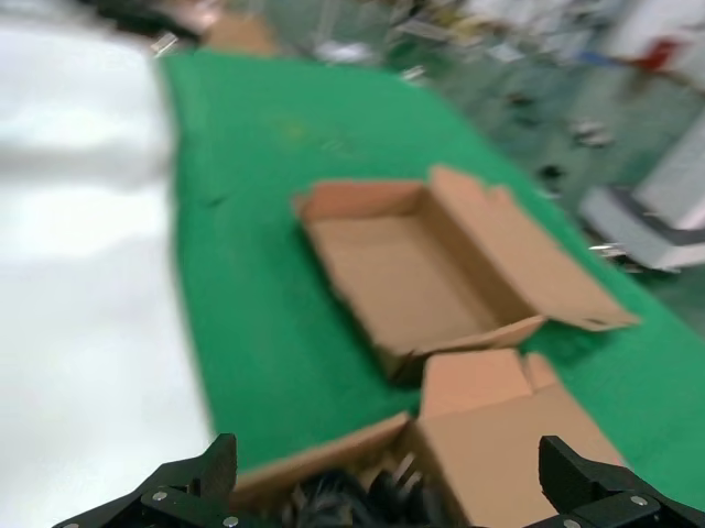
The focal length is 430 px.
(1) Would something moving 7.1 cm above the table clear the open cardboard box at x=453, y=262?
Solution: Yes
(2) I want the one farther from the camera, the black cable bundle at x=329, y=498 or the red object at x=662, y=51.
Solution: The red object
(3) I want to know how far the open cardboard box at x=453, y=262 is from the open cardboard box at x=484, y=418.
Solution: Roughly 24.2 cm
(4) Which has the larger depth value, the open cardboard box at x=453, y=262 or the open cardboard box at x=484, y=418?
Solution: The open cardboard box at x=453, y=262
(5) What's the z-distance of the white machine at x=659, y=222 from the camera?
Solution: Roughly 219.1 cm
